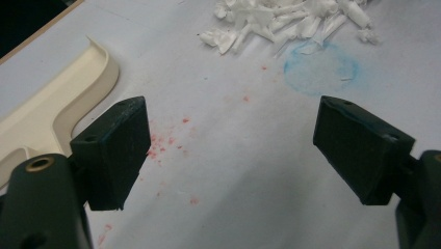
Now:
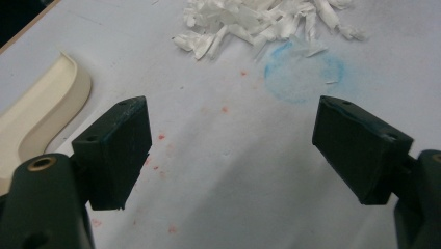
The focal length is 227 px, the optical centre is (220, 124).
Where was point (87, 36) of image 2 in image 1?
[115, 29]
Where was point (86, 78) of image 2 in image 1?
[115, 66]
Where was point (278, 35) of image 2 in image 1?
[299, 34]
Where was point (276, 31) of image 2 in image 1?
[297, 30]
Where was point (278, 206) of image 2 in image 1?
[293, 183]
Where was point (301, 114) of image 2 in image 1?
[316, 105]
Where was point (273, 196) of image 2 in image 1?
[288, 174]
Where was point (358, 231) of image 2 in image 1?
[365, 207]
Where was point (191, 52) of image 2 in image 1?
[216, 47]
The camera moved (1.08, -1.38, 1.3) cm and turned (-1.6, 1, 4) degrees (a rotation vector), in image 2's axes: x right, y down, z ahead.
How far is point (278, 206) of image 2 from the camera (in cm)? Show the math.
Match in image 1: (293, 183)
Lens distortion: small
Corrected for the turn = (293, 183) rotated by (1.6, -1, -4) degrees = (292, 171)
Shift in y = 171 − 206 = -35 px
Pixels from centre = 171 − 124 = 47 px
Depth = (focal length × move down − pixels from centre × move ahead) / shift = (227 × (-1.38) − 47 × 1.3) / (-35) = (-313.26 − 61.1) / (-35) = -374.36 / (-35) = 10.7 cm
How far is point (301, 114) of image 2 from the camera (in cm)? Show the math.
Match in image 1: (316, 105)
Lens distortion: small
Corrected for the turn = (316, 105) rotated by (1.6, -1, -4) degrees = (310, 92)
Shift in y = 92 − 114 = -22 px
Pixels from centre = 92 − 124 = -32 px
Depth = (focal length × move down − pixels from centre × move ahead) / shift = (227 × (-1.38) − (-32) × 1.3) / (-22) = (-313.26 − (-41.6)) / (-22) = -271.66 / (-22) = 12.3 cm
